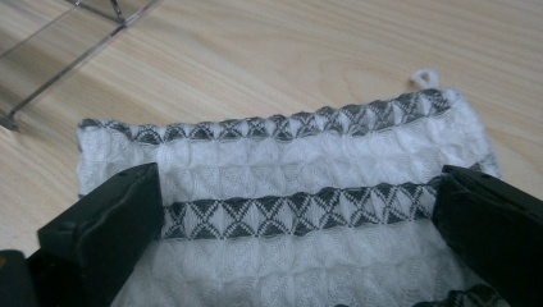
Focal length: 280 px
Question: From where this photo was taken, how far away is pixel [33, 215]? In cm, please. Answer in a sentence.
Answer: Pixel [33, 215] lies at roughly 11.3 cm from the camera.

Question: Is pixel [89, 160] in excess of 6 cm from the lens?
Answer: yes

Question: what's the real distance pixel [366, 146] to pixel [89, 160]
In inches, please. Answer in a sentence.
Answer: Between pixel [366, 146] and pixel [89, 160], the distance is 3.7 in.

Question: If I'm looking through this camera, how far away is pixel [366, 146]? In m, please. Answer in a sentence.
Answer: In this image, the depth of pixel [366, 146] is roughly 0.095 m.

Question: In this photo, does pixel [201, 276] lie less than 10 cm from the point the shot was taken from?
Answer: yes

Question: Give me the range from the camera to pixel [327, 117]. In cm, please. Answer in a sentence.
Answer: The camera is separated from pixel [327, 117] by 10.1 cm.

